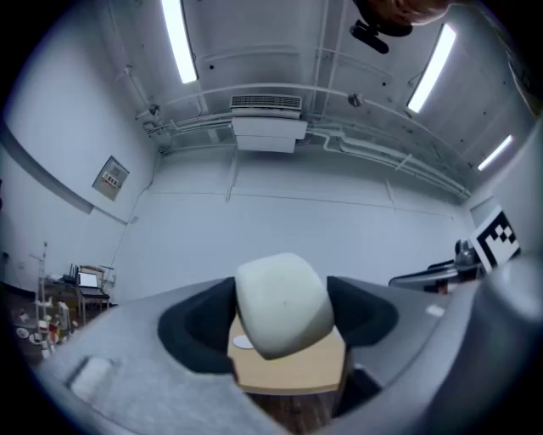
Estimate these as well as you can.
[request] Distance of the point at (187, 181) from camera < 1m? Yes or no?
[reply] no
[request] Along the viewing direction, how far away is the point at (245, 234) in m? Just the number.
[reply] 1.5
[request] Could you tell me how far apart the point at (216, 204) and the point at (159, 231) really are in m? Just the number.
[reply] 0.9
